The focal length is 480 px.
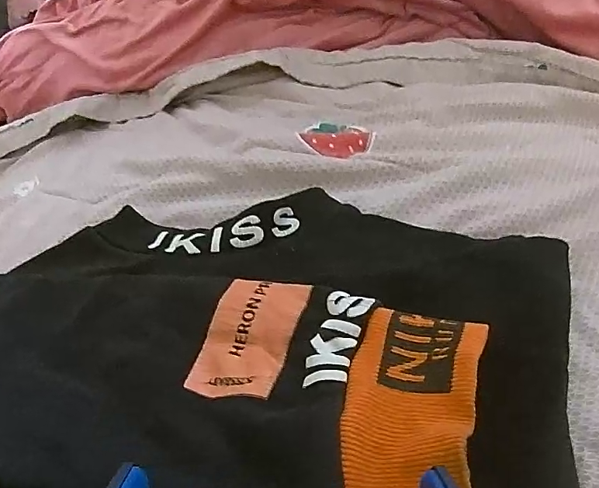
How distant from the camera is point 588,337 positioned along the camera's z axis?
0.20 m

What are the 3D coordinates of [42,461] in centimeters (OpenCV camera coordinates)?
(-10.5, 8.2, 15.6)

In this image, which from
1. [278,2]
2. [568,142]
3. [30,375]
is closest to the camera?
[30,375]

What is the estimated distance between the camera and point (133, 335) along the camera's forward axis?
21.5cm

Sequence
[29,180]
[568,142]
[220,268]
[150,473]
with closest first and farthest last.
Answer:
[150,473]
[220,268]
[568,142]
[29,180]

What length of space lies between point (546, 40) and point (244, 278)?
1.369 ft

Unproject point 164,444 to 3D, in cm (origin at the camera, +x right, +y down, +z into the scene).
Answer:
(-5.2, 7.4, 16.3)

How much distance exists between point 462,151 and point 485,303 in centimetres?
16.2

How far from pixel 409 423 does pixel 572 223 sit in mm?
180

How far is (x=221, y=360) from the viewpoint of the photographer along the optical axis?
0.20m

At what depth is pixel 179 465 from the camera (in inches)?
6.08

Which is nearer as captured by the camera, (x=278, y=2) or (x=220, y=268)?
(x=220, y=268)

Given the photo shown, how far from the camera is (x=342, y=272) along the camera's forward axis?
0.799ft

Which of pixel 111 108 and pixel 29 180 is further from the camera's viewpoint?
pixel 111 108

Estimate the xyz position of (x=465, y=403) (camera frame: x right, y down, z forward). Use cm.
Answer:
(6.1, 5.6, 15.9)

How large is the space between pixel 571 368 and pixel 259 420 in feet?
0.46

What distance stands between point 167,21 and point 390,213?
0.39m

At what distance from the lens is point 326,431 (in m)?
0.16

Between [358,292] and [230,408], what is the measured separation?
83 mm

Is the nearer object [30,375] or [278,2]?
[30,375]

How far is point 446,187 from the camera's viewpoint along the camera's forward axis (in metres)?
0.30

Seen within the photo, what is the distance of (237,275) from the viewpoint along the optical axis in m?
0.26

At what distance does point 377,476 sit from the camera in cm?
14.5
